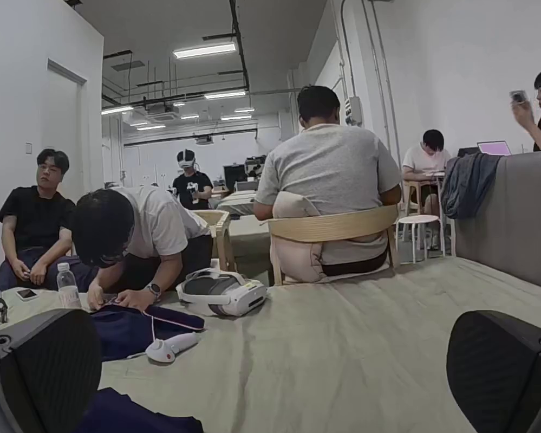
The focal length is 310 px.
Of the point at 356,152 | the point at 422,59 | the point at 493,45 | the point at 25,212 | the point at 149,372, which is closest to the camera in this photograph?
the point at 149,372

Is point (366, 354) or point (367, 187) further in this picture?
point (367, 187)

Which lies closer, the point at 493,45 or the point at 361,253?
the point at 361,253

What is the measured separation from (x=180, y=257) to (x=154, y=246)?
0.372 ft

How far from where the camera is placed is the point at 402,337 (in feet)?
2.073

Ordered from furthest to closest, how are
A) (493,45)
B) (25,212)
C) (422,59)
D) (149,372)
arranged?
(422,59) → (493,45) → (25,212) → (149,372)

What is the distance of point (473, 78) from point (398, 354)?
2.868 metres

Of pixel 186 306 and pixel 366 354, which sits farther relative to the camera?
pixel 186 306

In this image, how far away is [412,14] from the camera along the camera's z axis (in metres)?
3.029

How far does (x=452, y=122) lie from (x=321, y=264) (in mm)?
2687

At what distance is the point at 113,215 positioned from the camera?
881mm

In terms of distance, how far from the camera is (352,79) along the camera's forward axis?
4096mm

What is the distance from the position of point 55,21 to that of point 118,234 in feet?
10.287

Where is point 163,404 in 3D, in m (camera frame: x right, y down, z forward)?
(-0.191, 0.349, 0.481)

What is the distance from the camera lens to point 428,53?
2962 mm

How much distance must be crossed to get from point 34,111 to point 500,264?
3.477 meters

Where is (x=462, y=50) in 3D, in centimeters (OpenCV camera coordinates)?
(191.1, -155.8, 233.2)

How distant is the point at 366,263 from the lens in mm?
1177

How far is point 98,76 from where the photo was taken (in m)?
3.436

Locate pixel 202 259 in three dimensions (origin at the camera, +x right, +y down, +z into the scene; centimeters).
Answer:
(-30.6, 19.9, 138.1)

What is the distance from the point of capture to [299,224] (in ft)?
3.631

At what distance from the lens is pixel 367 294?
921mm

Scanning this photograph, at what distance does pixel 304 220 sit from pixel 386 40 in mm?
3632
